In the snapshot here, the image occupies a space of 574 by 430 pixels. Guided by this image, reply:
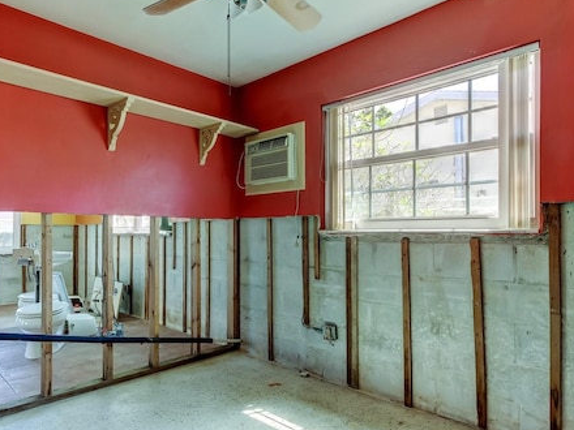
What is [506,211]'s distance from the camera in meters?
2.54

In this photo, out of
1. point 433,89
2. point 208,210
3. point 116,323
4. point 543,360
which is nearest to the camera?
point 543,360

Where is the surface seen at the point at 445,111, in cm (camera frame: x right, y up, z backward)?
(107, 71, -285)

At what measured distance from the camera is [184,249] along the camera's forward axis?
174 inches

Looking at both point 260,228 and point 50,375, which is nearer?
point 50,375

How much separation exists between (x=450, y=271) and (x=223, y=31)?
2.34 m

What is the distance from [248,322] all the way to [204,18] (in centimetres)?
275

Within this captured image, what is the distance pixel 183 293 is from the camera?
14.6 feet

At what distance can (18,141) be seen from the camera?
248 cm

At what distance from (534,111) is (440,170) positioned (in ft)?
2.01

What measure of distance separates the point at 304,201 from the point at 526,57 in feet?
5.84

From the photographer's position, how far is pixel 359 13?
9.14 ft

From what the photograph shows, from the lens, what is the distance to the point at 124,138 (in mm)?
3085

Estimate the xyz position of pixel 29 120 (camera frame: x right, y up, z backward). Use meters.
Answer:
(-1.79, 0.65, -2.53)

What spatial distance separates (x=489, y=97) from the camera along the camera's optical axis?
265 centimetres

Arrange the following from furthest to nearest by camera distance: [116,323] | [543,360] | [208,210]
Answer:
[116,323]
[208,210]
[543,360]

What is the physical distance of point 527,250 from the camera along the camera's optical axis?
2434mm

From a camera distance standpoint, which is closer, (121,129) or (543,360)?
(543,360)

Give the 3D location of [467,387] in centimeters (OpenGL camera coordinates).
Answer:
(114, -111, -263)

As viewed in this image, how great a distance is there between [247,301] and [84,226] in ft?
12.2

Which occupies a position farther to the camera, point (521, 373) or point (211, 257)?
point (211, 257)

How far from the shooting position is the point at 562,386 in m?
2.32

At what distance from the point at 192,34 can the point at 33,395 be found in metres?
2.95
